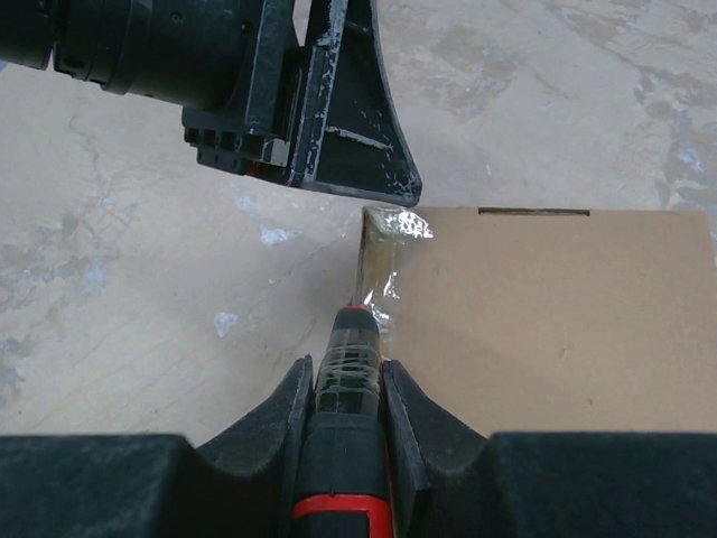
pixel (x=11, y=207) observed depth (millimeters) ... 383
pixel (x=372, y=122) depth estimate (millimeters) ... 207
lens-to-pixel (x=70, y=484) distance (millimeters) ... 32
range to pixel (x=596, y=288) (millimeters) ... 247
